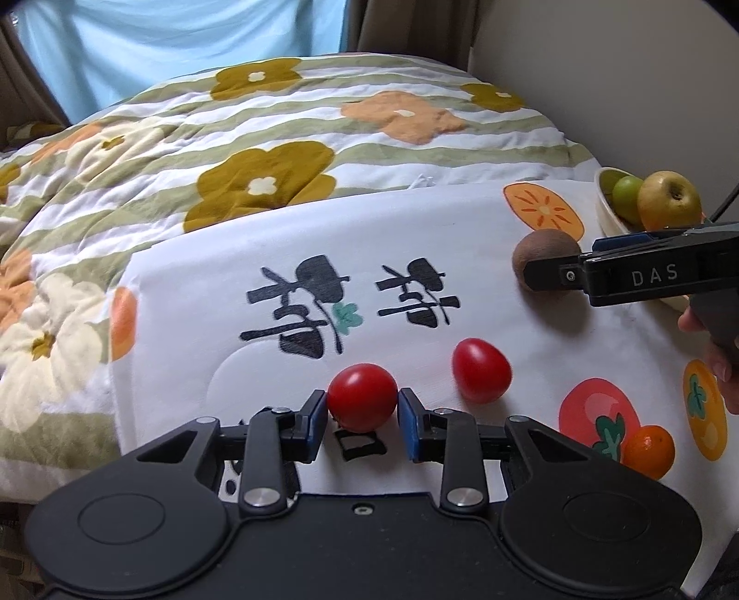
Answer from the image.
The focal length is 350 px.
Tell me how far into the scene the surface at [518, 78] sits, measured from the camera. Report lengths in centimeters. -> It's 96.6 cm away.
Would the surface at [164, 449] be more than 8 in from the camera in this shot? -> no
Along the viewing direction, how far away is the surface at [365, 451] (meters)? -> That's 0.161 m.
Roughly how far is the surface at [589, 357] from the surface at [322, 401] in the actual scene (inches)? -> Roughly 7.3 in in a straight line.
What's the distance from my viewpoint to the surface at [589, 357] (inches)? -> It's 7.9 in away.
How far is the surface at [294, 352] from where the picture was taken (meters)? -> Depth: 0.185 m.
